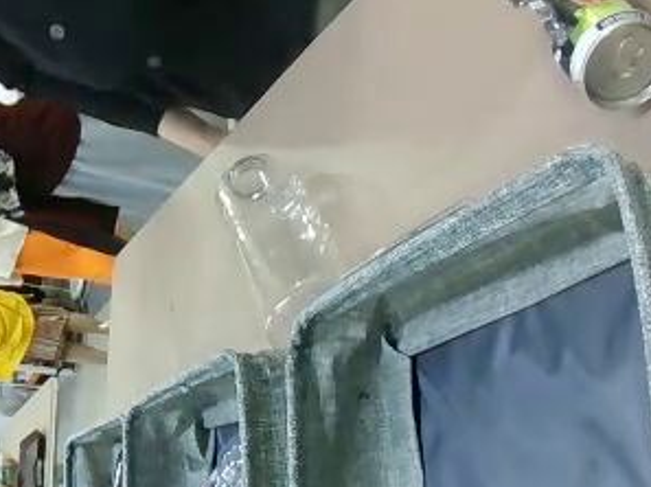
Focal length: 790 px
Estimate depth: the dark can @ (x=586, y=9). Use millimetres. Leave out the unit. 380
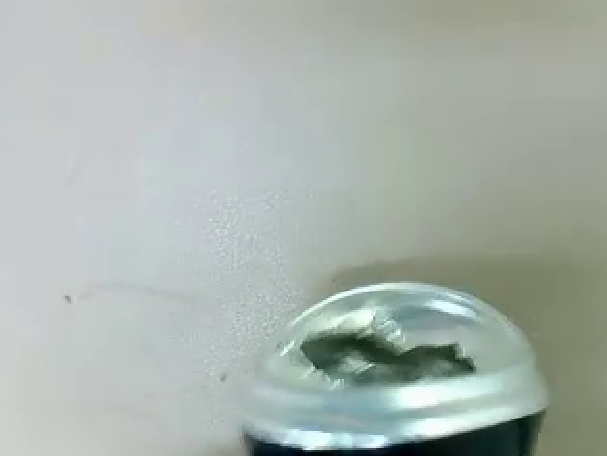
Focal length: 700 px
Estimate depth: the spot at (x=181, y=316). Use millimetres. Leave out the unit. 162
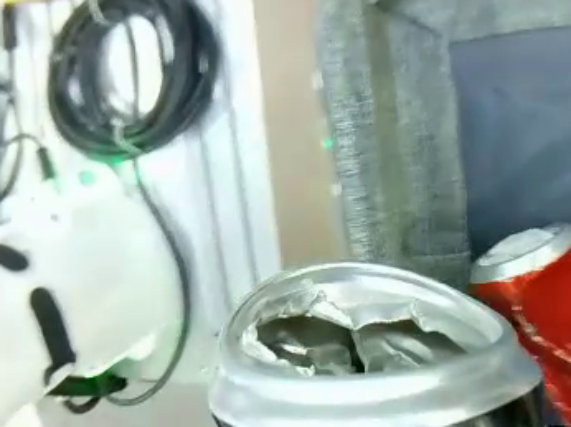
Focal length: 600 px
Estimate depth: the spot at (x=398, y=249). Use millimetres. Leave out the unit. 243
